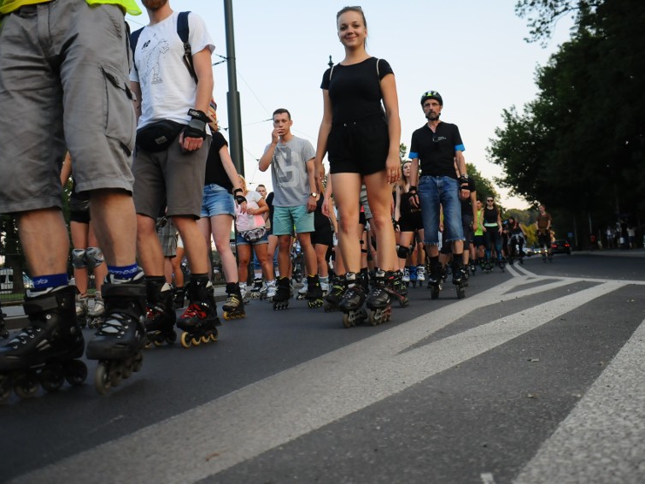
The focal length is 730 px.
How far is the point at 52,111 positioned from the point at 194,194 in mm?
1453

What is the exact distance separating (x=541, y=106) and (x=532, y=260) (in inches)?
737

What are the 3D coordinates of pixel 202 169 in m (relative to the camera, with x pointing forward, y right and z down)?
(4.66, -0.77, -0.46)

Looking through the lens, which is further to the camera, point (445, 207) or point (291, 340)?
point (445, 207)

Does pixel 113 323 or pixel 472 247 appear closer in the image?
pixel 113 323

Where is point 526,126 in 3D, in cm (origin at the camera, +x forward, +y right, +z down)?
(5076, 1423, -807)

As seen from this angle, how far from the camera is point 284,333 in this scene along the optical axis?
5.14 m

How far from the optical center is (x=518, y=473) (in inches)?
64.3

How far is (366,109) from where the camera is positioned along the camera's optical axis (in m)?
5.83

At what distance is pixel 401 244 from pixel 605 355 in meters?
7.71

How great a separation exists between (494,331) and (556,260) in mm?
26814

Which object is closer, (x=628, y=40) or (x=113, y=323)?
(x=113, y=323)

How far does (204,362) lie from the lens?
3696 millimetres

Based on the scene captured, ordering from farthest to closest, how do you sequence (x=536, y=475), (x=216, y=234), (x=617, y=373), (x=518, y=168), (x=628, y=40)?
(x=518, y=168)
(x=628, y=40)
(x=216, y=234)
(x=617, y=373)
(x=536, y=475)

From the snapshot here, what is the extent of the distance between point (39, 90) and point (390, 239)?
11.0ft

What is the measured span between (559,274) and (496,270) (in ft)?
22.6

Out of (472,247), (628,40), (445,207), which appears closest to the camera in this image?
(445,207)

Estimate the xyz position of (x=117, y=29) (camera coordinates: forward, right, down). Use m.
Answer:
(3.24, -0.91, -0.94)

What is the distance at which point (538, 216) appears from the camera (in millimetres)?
25830

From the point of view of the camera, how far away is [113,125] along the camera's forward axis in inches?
123

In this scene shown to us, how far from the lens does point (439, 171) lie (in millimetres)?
8958

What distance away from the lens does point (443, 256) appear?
466 inches

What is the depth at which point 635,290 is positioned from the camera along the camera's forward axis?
7112 mm
